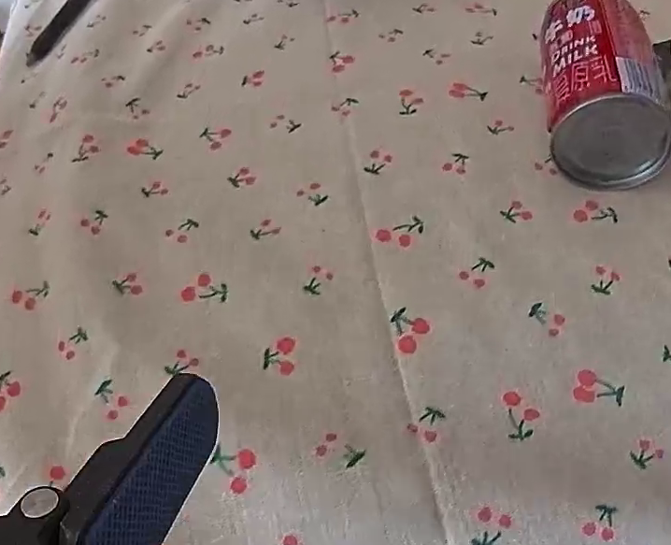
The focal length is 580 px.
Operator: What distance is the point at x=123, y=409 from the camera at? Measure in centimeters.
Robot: 18.3 cm
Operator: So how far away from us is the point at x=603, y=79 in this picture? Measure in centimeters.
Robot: 18.3 cm
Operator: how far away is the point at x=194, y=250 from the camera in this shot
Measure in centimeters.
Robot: 21.9 cm
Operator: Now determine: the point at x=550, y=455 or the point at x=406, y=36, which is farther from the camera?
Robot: the point at x=406, y=36
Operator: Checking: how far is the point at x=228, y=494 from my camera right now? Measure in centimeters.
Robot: 16.5 cm
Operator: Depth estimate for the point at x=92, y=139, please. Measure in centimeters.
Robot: 25.6 cm
